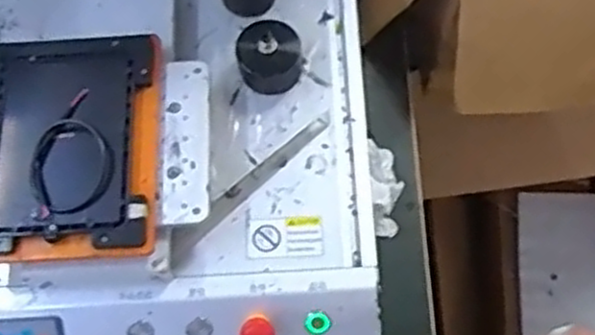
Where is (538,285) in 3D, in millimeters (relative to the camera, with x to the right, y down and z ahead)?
(419, 205, 1285)

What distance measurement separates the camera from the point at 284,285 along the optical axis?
2.032 feet

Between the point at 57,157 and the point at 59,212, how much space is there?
0.051 metres

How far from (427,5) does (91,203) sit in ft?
1.396

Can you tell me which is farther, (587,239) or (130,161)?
(587,239)

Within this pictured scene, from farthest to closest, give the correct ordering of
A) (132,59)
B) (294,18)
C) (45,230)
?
(294,18), (132,59), (45,230)

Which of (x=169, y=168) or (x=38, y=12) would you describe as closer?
(x=169, y=168)

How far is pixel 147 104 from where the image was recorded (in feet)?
2.080

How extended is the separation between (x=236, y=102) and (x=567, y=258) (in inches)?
32.12

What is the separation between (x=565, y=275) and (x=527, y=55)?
59.1 centimetres

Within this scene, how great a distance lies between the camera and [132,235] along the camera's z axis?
0.589m

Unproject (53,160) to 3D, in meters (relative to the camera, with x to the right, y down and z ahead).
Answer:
(-0.202, -0.005, 0.619)

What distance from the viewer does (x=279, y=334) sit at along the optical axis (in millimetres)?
623

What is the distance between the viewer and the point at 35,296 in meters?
0.636

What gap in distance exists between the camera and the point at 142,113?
625mm

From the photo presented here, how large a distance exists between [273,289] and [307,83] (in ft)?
0.651

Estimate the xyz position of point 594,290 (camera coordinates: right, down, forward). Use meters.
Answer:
(0.509, 0.211, 1.268)

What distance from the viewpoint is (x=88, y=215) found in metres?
0.595

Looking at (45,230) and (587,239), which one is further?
(587,239)

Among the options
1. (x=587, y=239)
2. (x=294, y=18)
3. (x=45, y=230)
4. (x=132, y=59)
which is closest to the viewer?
(x=45, y=230)

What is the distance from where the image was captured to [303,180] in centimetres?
65.6

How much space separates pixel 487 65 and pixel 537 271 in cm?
60.6

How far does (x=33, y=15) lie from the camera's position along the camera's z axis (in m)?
0.744
